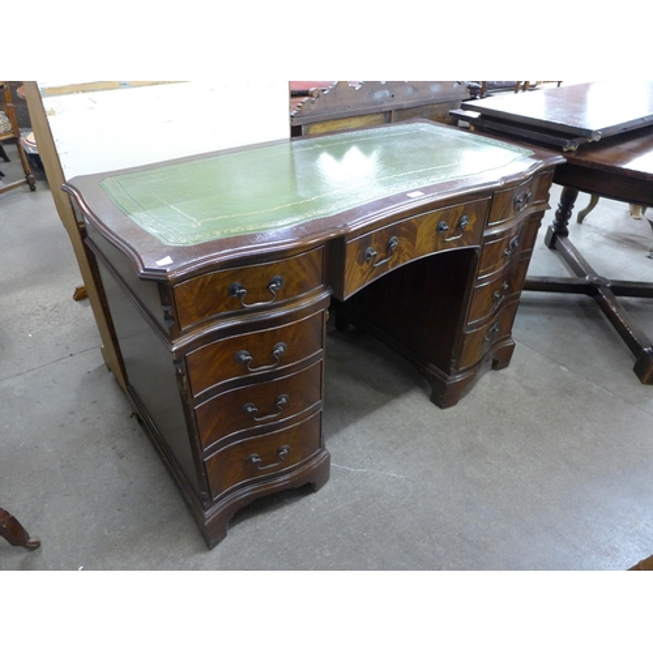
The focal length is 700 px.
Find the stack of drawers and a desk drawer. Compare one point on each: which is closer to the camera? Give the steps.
Stack of drawers: pixel (503, 267), depth ≈ 204.5 cm
Desk drawer: pixel (247, 287), depth ≈ 147.1 cm
Compare the depths: 147.1 < 204.5
Closer: desk drawer
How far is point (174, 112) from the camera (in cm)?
191.1
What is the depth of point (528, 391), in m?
2.34
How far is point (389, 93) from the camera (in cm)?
247.8
